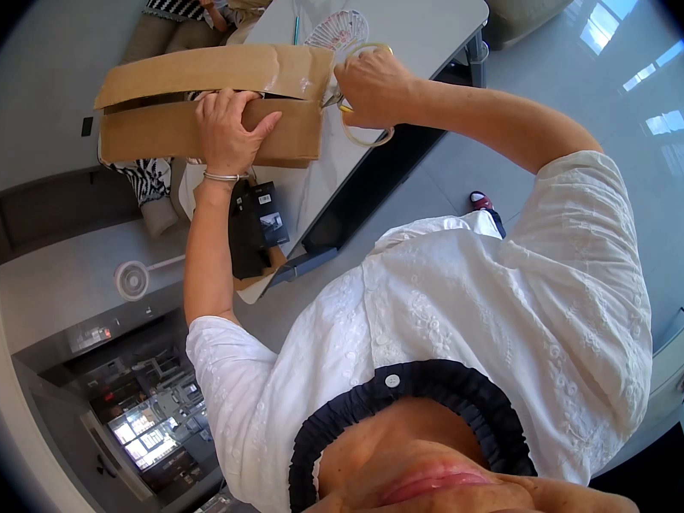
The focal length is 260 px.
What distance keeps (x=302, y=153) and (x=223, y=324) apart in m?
0.239

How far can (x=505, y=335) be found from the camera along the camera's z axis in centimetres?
13.5

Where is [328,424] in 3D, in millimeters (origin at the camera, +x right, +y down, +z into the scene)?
(-10, 117, 156)

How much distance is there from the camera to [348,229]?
1.480 m

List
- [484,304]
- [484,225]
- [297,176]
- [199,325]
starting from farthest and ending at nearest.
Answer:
[297,176] → [484,225] → [199,325] → [484,304]

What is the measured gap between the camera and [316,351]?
226 millimetres

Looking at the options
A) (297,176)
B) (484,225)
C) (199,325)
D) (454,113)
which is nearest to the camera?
(454,113)

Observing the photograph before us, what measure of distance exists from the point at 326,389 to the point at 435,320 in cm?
9.8

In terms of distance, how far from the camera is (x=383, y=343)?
8.00 inches

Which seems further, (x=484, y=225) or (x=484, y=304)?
(x=484, y=225)

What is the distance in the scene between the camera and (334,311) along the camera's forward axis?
0.842ft

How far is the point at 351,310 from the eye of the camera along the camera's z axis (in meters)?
0.251

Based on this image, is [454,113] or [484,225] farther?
[484,225]

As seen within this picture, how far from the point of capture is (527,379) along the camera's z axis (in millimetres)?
109

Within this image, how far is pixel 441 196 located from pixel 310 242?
0.712 m

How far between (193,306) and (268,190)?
47.5cm

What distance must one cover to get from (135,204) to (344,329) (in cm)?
231.6

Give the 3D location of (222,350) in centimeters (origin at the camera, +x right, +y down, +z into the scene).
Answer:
(-13.3, 10.4, 25.7)

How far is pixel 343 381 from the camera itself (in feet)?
0.614

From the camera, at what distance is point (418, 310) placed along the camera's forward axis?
0.197 meters

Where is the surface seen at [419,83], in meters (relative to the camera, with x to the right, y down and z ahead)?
(0.075, -0.167, 0.205)

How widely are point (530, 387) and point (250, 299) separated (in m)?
1.015
